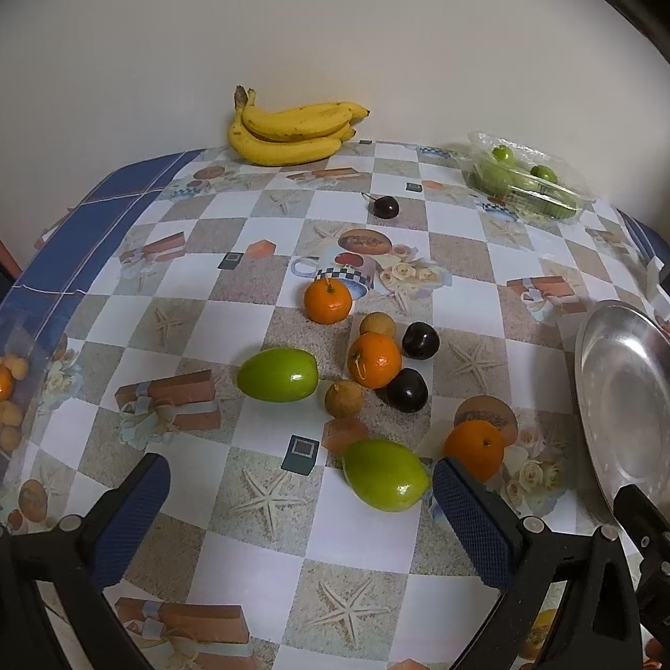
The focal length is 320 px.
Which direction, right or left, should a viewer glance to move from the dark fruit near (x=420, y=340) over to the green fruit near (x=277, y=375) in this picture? left
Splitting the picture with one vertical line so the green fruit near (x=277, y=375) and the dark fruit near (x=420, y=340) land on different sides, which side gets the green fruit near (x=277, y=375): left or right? left
